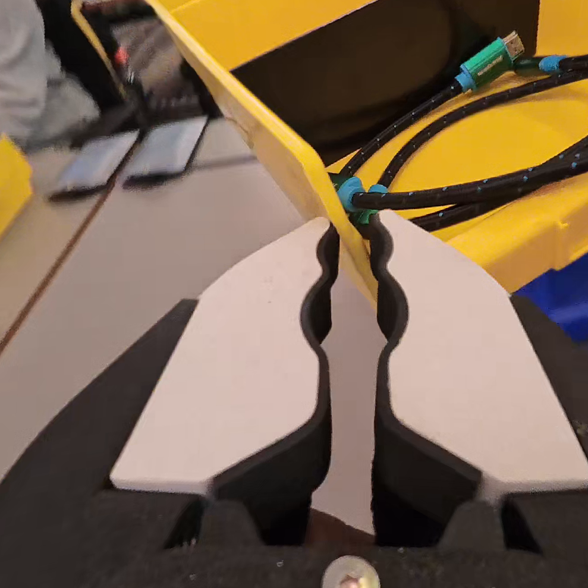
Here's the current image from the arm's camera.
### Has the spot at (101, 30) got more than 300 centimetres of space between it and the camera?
No

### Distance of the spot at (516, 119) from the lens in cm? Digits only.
23.3

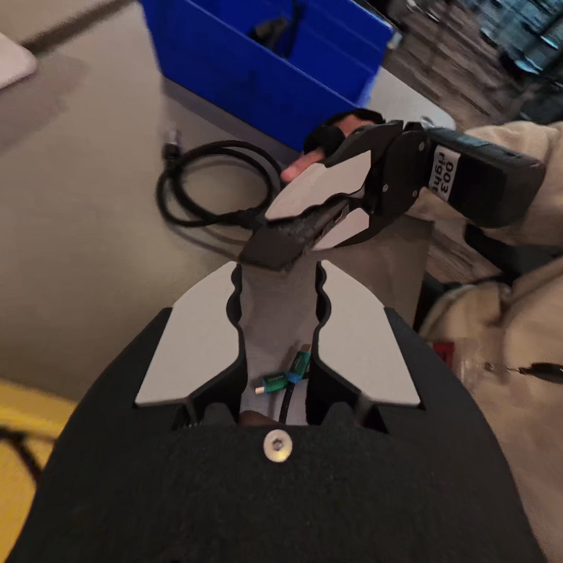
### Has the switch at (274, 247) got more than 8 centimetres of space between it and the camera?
Yes

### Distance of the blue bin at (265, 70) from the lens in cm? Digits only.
27.1

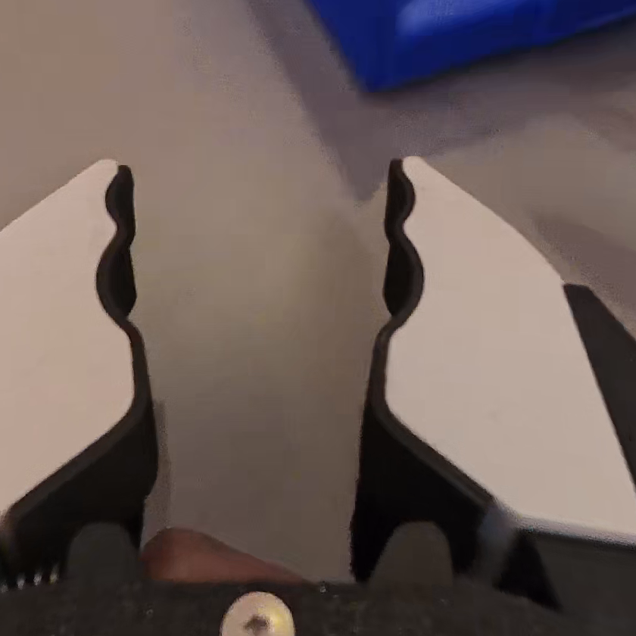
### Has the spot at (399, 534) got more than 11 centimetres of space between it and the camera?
No

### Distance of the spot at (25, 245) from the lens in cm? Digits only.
9.4

